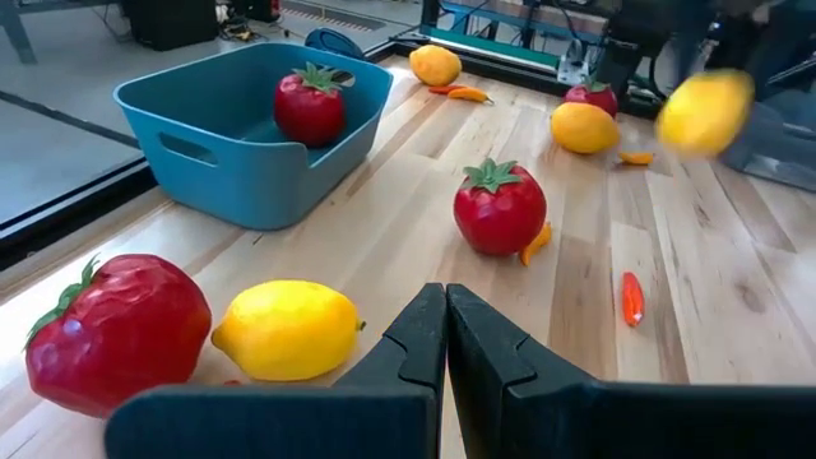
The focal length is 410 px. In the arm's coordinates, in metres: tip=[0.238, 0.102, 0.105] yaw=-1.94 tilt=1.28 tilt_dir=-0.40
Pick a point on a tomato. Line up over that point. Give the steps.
Tomato: at (501, 208)
Spot straight below the gripper: below the image
Error right in the image ≈ 0.060 m
Error up in the image ≈ 0.161 m
Image right, in the arm's axes = (cos(yaw), sin(yaw)) = (cos(-1.94), sin(-1.94)) = (-0.361, -0.933)
Image up, in the arm's axes = (-sin(yaw), cos(yaw)) = (0.933, -0.361)
Move = error right × image right + error up × image up = 0.060 × (-0.361, -0.933) + 0.161 × (0.933, -0.361) = (0.129, -0.114) m
Target = tip + move = (0.238, 0.102) + (0.129, -0.114) = (0.367, -0.012) m
Distance to move = √(0.129² + (-0.114)²) = 0.172 m
Already lined up (within 0.02 m)? 0.172 ≥ 0.02, so no
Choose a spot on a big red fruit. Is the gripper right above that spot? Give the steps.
Big red fruit: at (117, 333)
Spot straight below the gripper: below the image
Error right in the image ≈ -0.119 m
Error up in the image ≈ 0.029 m
Image right, in the arm's axes = (cos(yaw), sin(yaw)) = (cos(-1.94), sin(-1.94)) = (-0.361, -0.933)
Image up, in the arm's axes = (-sin(yaw), cos(yaw)) = (0.933, -0.361)
Move = error right × image right + error up × image up = -0.119 × (-0.361, -0.933) + 0.029 × (0.933, -0.361) = (0.070, 0.101) m
Target = tip + move = (0.238, 0.102) + (0.070, 0.101) = (0.308, 0.203) m
Distance to move = √(0.070² + 0.101²) = 0.123 m
Lined up (within 0.02 m)? 0.123 ≥ 0.02, so no
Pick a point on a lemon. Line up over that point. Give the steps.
Lemon: at (287, 330)
Spot straight below the gripper: below the image
Error right in the image ≈ -0.059 m
Error up in the image ≈ 0.050 m
Image right, in the arm's axes = (cos(yaw), sin(yaw)) = (cos(-1.94), sin(-1.94)) = (-0.361, -0.933)
Image up, in the arm's axes = (-sin(yaw), cos(yaw)) = (0.933, -0.361)
Move = error right × image right + error up × image up = -0.059 × (-0.361, -0.933) + 0.050 × (0.933, -0.361) = (0.068, 0.037) m
Target = tip + move = (0.238, 0.102) + (0.068, 0.037) = (0.306, 0.139) m
Distance to move = √(0.068² + 0.037²) = 0.077 m
Already lined up (within 0.02 m)? 0.077 ≥ 0.02, so no
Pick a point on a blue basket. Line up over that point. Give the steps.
Blue basket: at (242, 128)
Spot straight below the gripper: below the image
Error right in the image ≈ -0.165 m
Error up in the image ≈ 0.308 m
Image right, in the arm's axes = (cos(yaw), sin(yaw)) = (cos(-1.94), sin(-1.94)) = (-0.361, -0.933)
Image up, in the arm's axes = (-sin(yaw), cos(yaw)) = (0.933, -0.361)
Move = error right × image right + error up × image up = -0.165 × (-0.361, -0.933) + 0.308 × (0.933, -0.361) = (0.347, 0.043) m
Target = tip + move = (0.238, 0.102) + (0.347, 0.043) = (0.585, 0.145) m
Distance to move = √(0.347² + 0.043²) = 0.350 m
Already lined up (within 0.02 m)? 0.350 ≥ 0.02, so no
